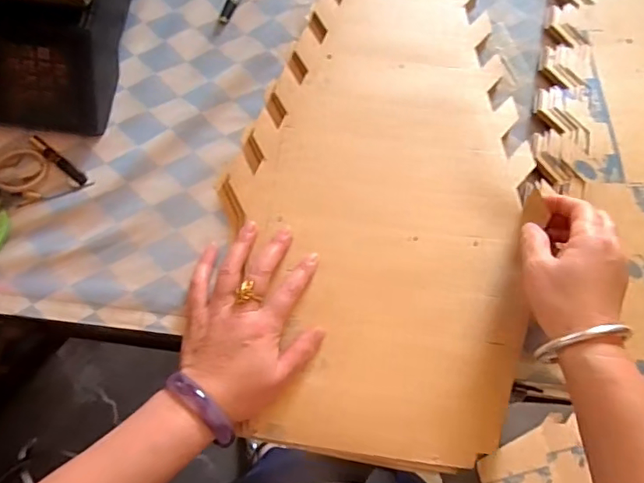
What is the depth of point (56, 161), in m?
0.469
